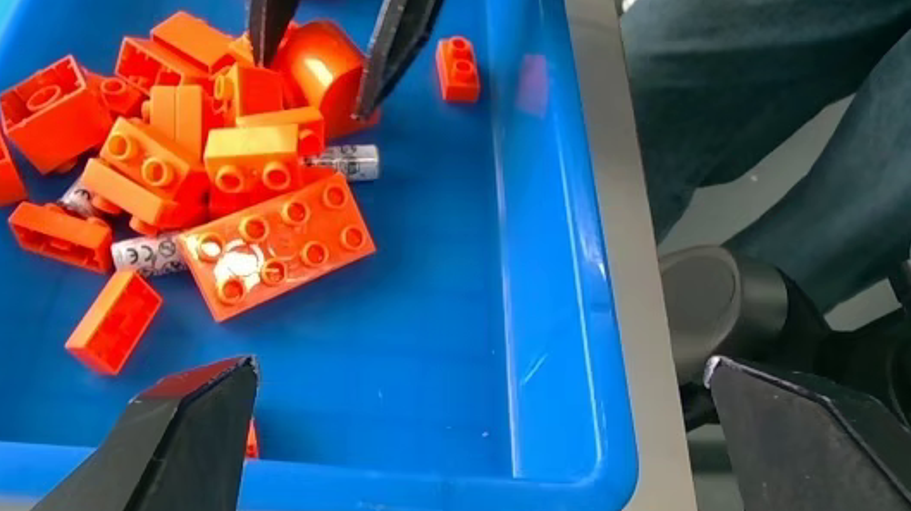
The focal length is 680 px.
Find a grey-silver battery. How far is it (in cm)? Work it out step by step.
Pixel: (150, 257)
Edges: (112, 259), (179, 253)
Apparent span = sqrt((179 - 112)^2 + (259 - 253)^2) = 67 px
Actual span ≈ 2.0 cm
Depth = focal length * actual span / apparent span = 680 * 2.0 / 67 = 20.3 cm
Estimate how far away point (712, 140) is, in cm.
68.3
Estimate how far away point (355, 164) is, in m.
0.24
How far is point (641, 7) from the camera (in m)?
0.64
